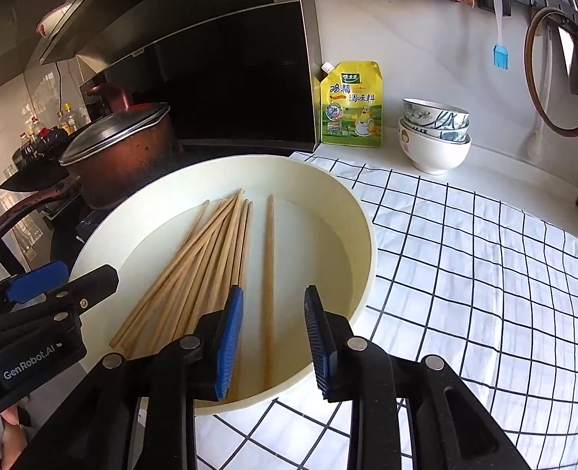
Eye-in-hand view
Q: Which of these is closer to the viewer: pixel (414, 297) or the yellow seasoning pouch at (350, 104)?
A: pixel (414, 297)
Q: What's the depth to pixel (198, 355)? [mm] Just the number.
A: 71
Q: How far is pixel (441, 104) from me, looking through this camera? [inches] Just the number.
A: 14.9
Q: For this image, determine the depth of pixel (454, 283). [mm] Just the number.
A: 238
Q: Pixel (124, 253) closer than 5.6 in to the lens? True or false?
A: false
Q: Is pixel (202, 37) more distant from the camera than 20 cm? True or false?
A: true
